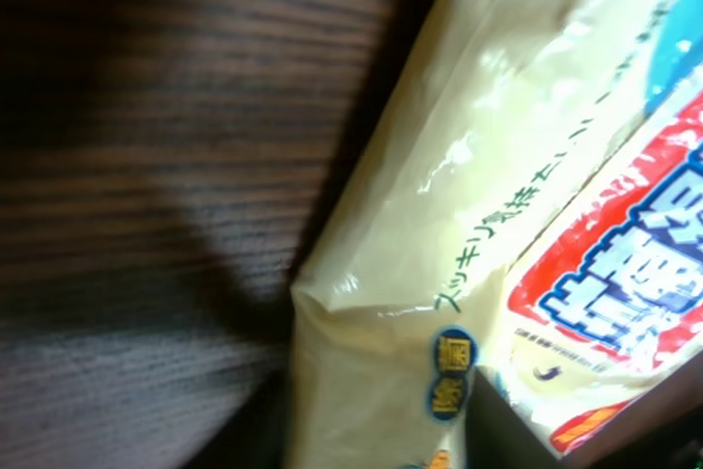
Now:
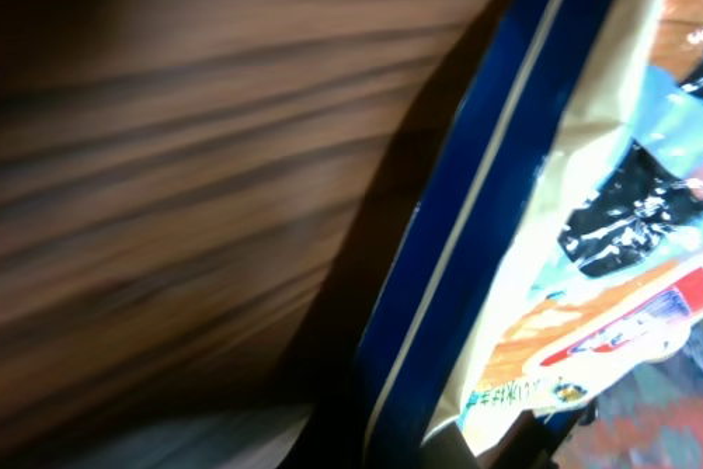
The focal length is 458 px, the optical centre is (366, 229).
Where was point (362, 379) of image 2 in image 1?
on the gripper
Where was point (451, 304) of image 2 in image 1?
moved
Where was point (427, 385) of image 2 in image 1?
moved
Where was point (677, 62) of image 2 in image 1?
out of view
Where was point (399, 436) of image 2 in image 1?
on the gripper
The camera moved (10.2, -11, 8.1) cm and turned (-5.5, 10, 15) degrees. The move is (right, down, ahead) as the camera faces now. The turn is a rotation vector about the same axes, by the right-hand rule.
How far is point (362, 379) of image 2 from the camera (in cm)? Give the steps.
Same point in image 1: it moves with the camera, so can't triangulate
Estimated depth ≈ 7.4 cm
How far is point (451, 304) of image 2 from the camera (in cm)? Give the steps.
Same point in image 1: it moved, so can't triangulate
Estimated depth ≈ 6.9 cm
